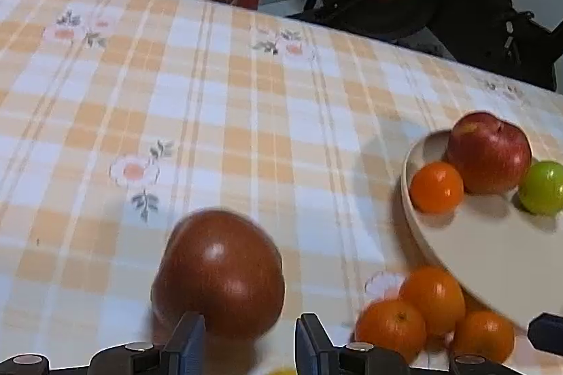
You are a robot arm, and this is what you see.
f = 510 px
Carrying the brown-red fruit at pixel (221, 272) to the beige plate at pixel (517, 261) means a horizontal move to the right in the frame.
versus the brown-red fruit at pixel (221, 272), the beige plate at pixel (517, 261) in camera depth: farther
